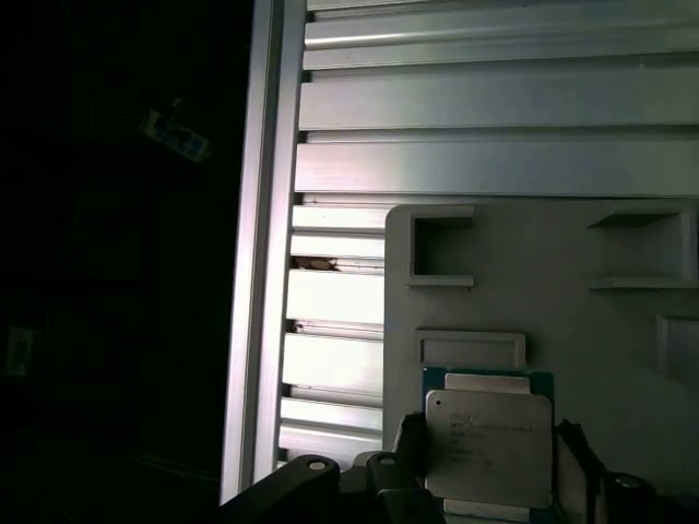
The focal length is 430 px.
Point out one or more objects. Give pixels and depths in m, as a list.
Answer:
- grey tray (612, 349): 0.214 m
- cpu (487, 445): 0.151 m

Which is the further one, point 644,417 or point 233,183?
point 233,183

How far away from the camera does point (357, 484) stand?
0.399ft

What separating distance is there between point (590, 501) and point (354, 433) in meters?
0.150

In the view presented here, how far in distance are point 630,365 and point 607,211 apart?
0.078 metres

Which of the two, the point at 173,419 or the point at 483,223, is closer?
the point at 483,223

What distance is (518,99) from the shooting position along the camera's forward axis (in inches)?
9.49

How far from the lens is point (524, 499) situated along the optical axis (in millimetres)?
143

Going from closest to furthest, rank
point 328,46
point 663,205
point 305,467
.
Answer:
point 305,467
point 663,205
point 328,46

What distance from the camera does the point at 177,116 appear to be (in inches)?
44.43

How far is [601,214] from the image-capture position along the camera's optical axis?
0.671 feet

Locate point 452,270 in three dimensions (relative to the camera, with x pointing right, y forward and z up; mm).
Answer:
(57, 234, 0)

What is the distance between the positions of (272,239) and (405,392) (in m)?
0.119

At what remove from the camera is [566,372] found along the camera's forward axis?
0.218 metres

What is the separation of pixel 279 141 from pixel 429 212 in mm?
113

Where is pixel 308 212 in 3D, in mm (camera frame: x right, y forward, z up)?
(-24, 264, 35)

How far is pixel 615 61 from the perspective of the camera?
0.231m

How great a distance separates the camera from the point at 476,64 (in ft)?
0.811
